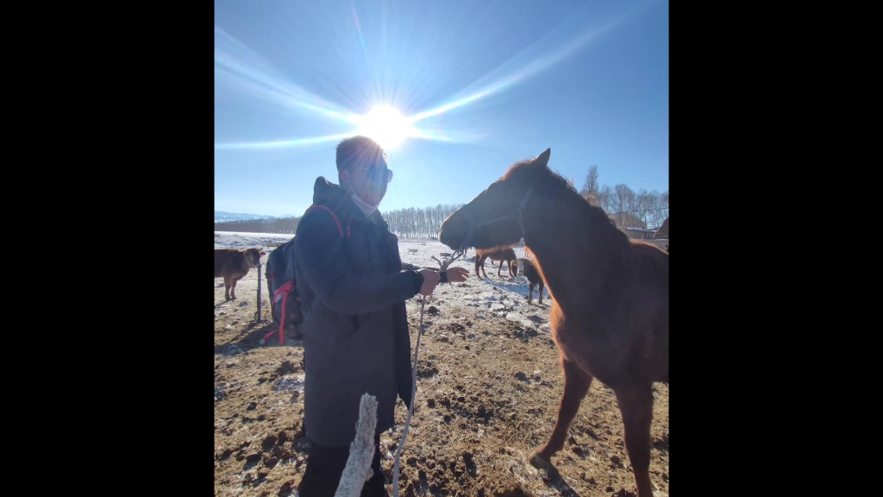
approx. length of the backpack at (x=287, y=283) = 444 millimetres.
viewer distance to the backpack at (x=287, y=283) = 1086 millimetres.
